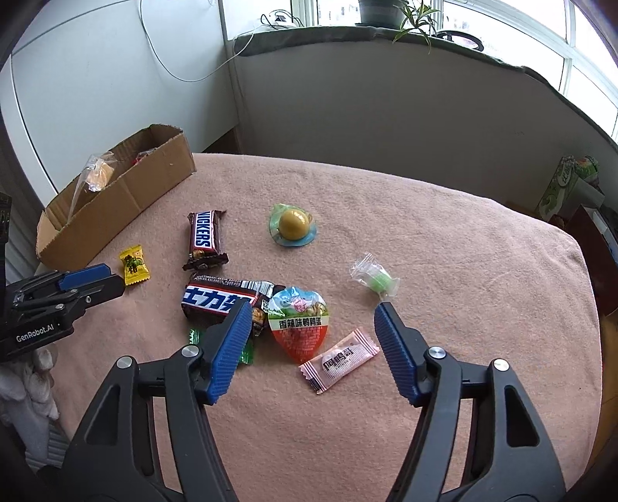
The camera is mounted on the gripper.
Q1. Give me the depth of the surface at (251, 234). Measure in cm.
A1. The distance from the camera to the surface at (251, 234) is 21.1cm.

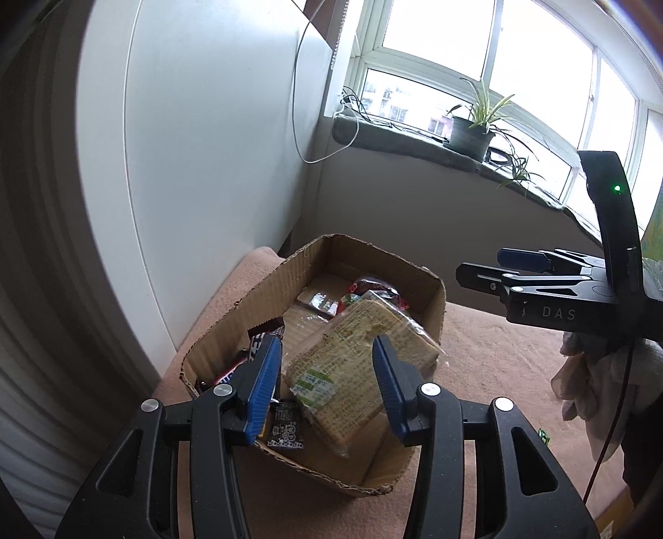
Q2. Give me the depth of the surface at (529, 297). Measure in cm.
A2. The distance from the camera to the surface at (529, 297) is 10.1cm.

